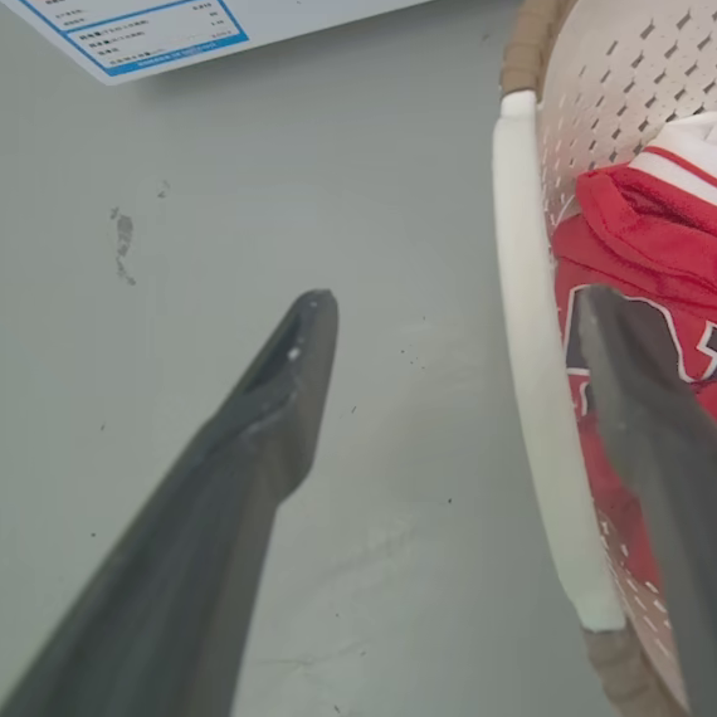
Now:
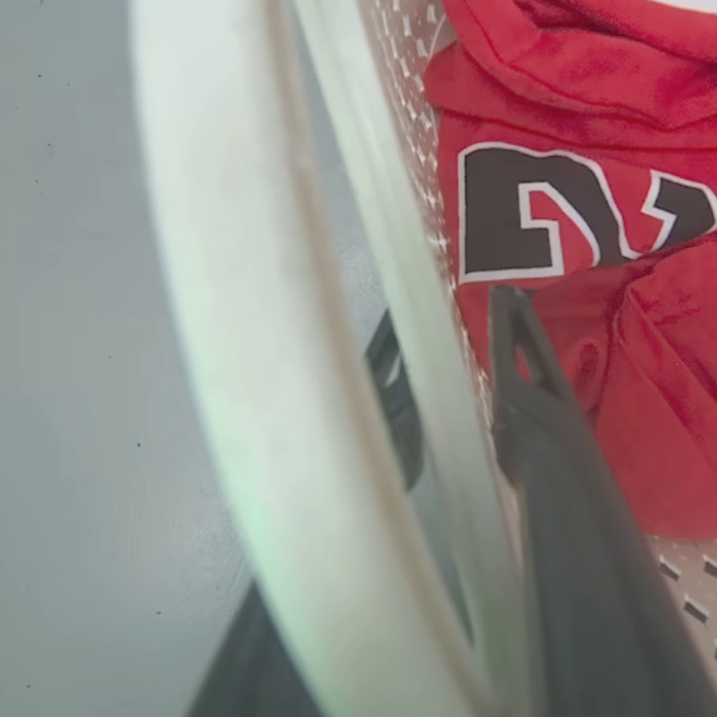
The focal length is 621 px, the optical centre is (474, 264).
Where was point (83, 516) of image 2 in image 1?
out of view
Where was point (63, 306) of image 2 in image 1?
out of view
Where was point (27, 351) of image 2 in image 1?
out of view
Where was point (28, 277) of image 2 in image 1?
out of view
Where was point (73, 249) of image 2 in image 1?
out of view
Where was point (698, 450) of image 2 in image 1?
out of view
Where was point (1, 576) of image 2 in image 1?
out of view
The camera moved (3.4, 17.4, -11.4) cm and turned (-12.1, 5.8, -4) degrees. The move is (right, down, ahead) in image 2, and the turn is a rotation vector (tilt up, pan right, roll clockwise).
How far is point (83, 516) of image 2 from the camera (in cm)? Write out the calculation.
In image 1: out of view, so can't triangulate
Depth by eye ≈ 23.4 cm
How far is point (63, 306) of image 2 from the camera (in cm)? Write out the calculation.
In image 1: out of view, so can't triangulate
Depth by eye ≈ 23.5 cm
